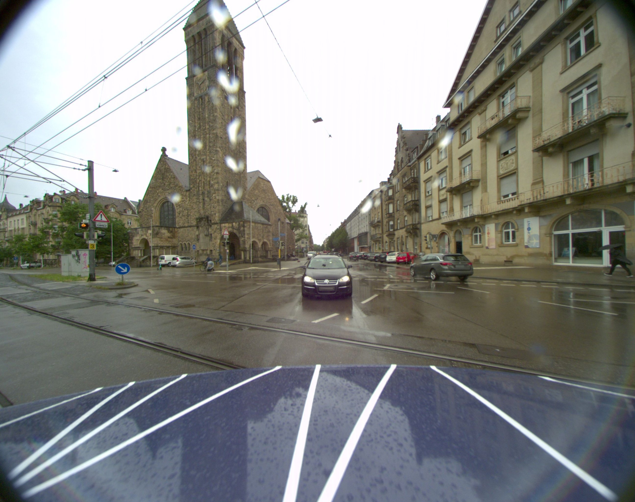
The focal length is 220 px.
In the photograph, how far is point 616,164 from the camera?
38.5 feet

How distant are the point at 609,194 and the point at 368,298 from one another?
1497 cm

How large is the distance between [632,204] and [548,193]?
173 inches

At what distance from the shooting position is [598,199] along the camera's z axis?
12466 mm

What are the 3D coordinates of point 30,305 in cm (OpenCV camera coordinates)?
(-1042, 186, 806)

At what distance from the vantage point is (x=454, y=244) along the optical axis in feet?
83.9

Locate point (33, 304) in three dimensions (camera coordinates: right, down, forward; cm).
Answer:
(-1030, 184, 806)

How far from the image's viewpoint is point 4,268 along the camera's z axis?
169 feet

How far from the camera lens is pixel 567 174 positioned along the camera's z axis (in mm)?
14041

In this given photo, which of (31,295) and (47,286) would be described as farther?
(47,286)

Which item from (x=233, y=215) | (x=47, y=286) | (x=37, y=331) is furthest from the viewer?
(x=233, y=215)

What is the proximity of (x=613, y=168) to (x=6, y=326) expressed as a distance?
2508cm

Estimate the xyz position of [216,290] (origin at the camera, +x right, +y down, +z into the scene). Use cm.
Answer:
(-473, 173, 1037)

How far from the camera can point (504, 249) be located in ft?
61.7

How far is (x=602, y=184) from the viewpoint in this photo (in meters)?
11.6

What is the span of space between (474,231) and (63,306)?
2892cm

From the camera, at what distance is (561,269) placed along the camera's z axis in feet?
47.3

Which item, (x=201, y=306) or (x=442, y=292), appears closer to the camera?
(x=201, y=306)

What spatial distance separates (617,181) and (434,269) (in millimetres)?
10419

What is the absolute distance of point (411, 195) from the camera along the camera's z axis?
3674cm

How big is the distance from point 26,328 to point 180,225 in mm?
39785

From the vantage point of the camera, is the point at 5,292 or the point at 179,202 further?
the point at 179,202

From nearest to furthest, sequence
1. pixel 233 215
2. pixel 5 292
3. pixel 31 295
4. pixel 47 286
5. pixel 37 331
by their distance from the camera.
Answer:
pixel 37 331 → pixel 31 295 → pixel 5 292 → pixel 47 286 → pixel 233 215
